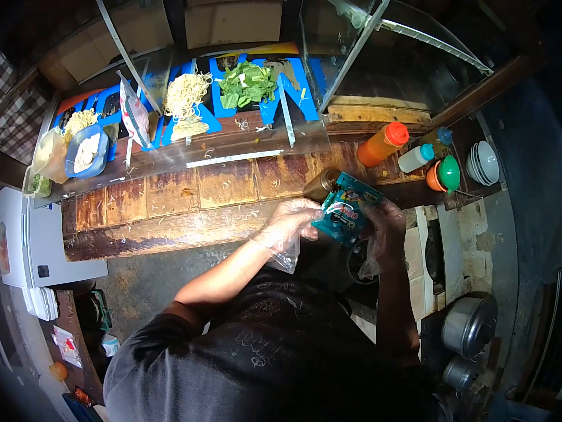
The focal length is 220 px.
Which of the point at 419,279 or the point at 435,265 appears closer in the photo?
the point at 419,279

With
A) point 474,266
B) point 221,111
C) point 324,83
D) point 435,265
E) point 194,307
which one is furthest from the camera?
point 435,265

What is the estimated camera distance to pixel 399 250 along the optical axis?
326 mm

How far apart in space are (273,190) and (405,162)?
1.389ft

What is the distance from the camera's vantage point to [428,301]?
0.867 metres

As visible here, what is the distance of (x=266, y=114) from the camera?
0.442 metres

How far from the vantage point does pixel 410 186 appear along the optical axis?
2.044 ft

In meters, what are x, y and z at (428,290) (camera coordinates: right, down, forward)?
(0.760, 0.416, 0.877)

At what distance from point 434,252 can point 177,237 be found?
1449mm

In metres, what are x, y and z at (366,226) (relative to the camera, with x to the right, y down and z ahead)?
(0.156, 0.028, 0.378)

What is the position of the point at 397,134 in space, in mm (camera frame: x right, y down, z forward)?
(271, -179, 432)

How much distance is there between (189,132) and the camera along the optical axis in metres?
0.409

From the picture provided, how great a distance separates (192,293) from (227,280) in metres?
0.070

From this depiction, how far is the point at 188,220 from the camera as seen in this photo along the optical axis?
51.7 cm

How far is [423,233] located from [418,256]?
0.123m

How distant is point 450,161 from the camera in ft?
1.775

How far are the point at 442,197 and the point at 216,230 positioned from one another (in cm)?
77.3

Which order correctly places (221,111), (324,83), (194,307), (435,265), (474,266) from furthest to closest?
(435,265)
(474,266)
(324,83)
(221,111)
(194,307)

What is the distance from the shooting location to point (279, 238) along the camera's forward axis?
0.381 metres

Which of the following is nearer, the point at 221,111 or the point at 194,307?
the point at 194,307

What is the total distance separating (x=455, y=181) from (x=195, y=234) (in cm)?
80.3

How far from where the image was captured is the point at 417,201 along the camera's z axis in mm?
640

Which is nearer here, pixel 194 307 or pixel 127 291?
pixel 194 307
